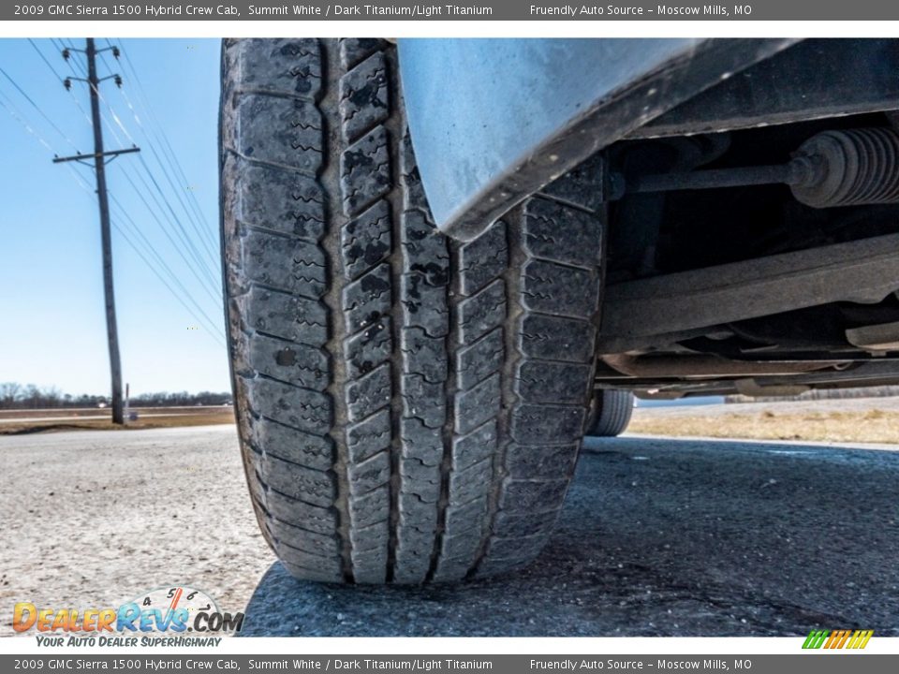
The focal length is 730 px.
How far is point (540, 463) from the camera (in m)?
0.592
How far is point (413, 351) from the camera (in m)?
0.534
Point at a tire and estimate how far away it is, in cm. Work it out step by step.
Pixel: (389, 331)
Opposite edges: (287, 39), (475, 575)
Size in the image = sqrt((475 - 287)**2 + (575 - 39)**2) = 568 px
Physical size ~ 42.0 cm
Depth = focal length * physical size / size in the image = 730 * 42.0 / 568 = 54.0 cm
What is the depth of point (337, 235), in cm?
51.8
